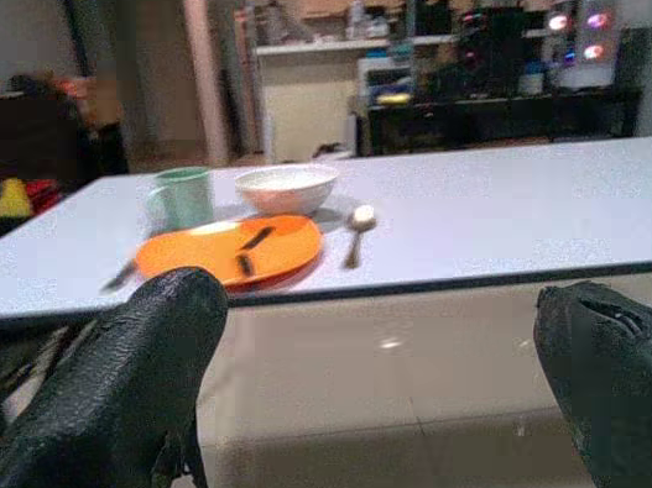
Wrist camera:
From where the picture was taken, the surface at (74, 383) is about 2.5 inches away.
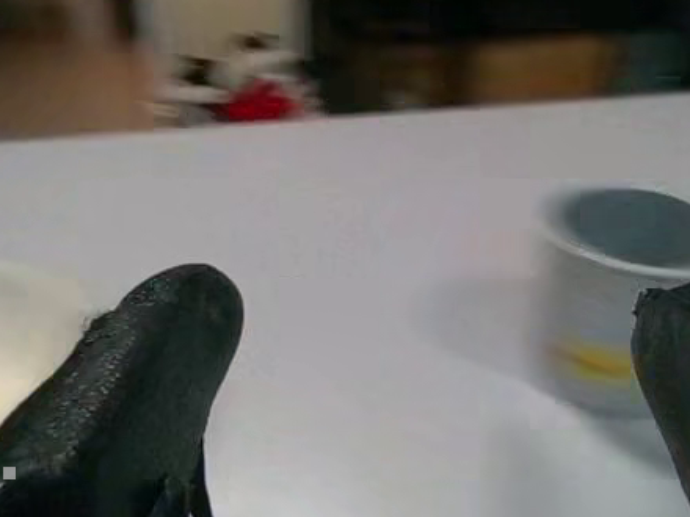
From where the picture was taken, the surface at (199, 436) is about 3.4 inches away.
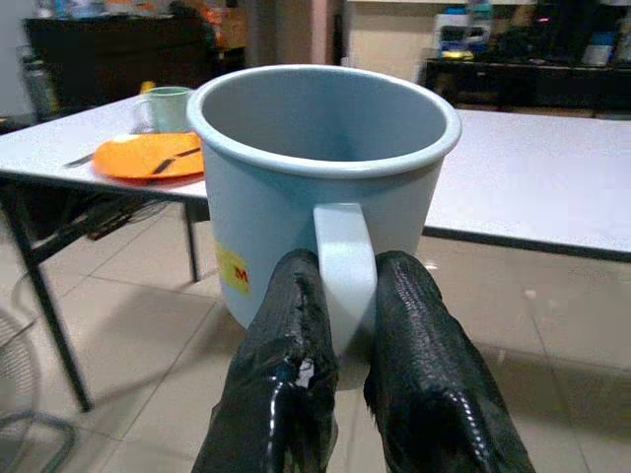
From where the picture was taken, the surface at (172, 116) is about 28.2 inches away.
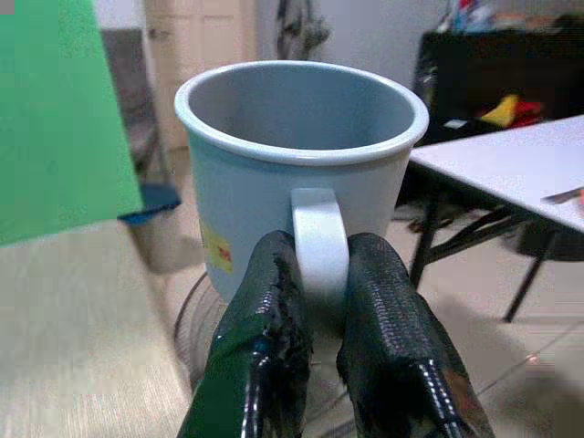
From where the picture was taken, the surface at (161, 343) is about 12.1 inches away.
